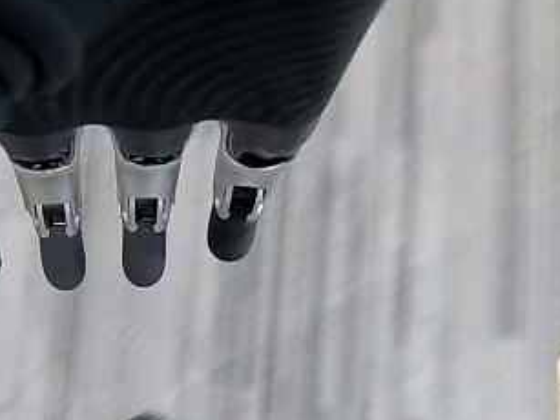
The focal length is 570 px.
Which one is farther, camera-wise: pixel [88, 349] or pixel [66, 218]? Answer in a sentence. Between pixel [66, 218] and pixel [88, 349], the one that lies farther from the camera is pixel [88, 349].
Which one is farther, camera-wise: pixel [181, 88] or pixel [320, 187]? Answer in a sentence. Between pixel [320, 187] and pixel [181, 88], the one that lies farther from the camera is pixel [320, 187].
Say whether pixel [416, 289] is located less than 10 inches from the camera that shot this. no
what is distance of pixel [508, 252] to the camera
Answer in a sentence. The depth at pixel [508, 252] is 32.0 inches.
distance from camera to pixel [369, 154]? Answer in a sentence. The depth of pixel [369, 154] is 30.6 inches.
